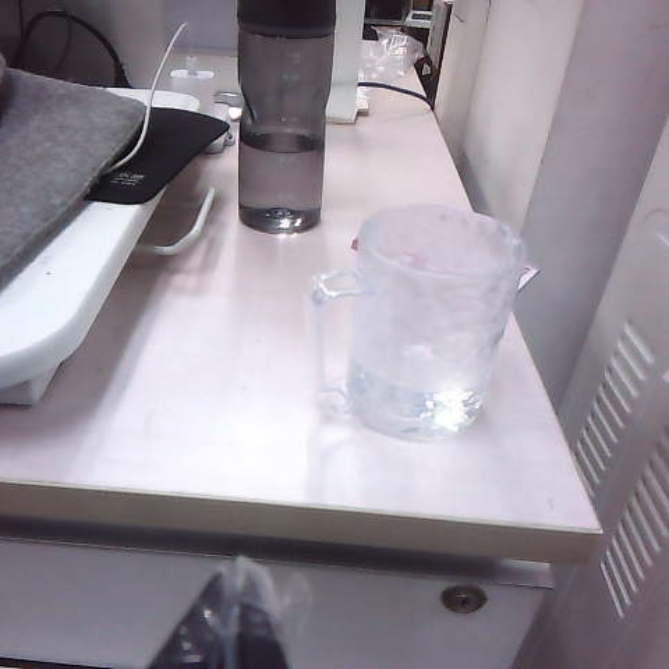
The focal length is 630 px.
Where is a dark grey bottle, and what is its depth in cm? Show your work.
Position in the image: (285, 45)
Endpoints: (243, 116), (324, 116)
Apparent size = 324 − 243 = 81 px
Actual size ≈ 6.2 cm
Depth = focal length × actual size / apparent size = 630 × 6.2 / 81 = 48.2 cm
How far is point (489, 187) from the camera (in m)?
0.65
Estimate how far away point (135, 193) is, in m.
0.42
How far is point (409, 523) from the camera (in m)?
0.29
